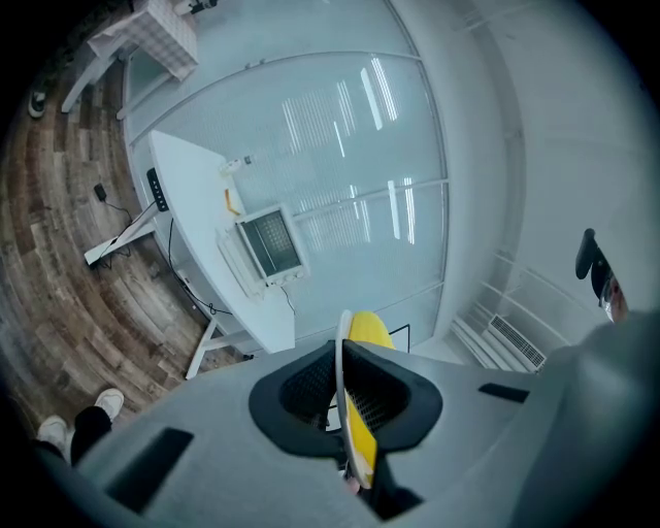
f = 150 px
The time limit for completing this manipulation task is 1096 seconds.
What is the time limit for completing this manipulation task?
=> 1096 seconds
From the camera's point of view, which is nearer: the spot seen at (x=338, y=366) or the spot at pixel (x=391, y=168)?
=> spot seen at (x=338, y=366)
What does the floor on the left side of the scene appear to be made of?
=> Wood or wood-look planks
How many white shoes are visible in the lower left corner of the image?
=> There are two white shoes in the lower left corner.
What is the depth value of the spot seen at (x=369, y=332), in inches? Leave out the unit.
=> 5.1
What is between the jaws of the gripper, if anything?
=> A thin whitish and yellow object
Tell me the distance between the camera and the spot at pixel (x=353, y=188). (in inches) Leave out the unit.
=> 41.8
